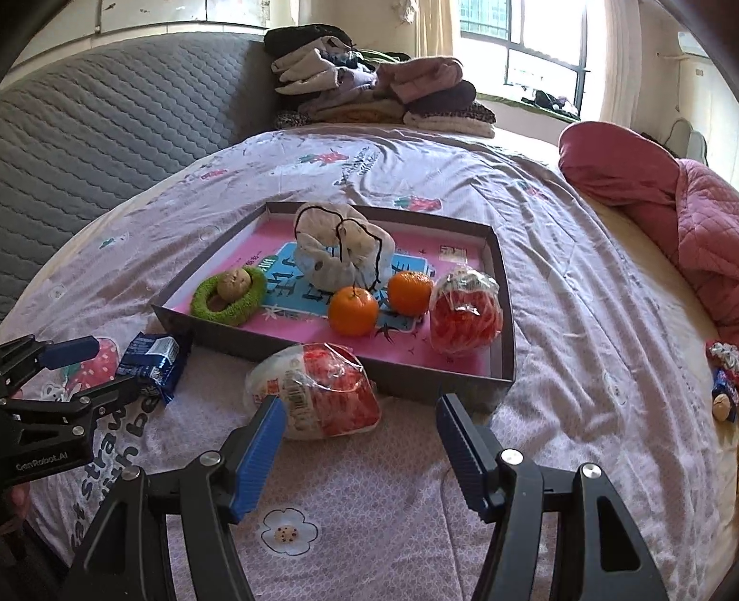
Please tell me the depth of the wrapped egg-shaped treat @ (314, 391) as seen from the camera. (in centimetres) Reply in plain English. The wrapped egg-shaped treat @ (314, 391) is at a depth of 13.6 cm.
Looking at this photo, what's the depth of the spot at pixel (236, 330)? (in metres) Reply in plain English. The range from the camera to the spot at pixel (236, 330) is 0.190 m.
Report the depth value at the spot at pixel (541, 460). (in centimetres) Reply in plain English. In this image, the depth of the spot at pixel (541, 460) is roughly 14.4 cm.
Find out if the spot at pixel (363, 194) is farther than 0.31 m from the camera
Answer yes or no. Yes
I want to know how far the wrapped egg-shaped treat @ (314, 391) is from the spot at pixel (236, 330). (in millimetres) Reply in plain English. The vector from the wrapped egg-shaped treat @ (314, 391) to the spot at pixel (236, 330) has a length of 89 mm.
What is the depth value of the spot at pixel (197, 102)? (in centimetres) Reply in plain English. The z-distance from the camera to the spot at pixel (197, 102) is 73.2 cm.
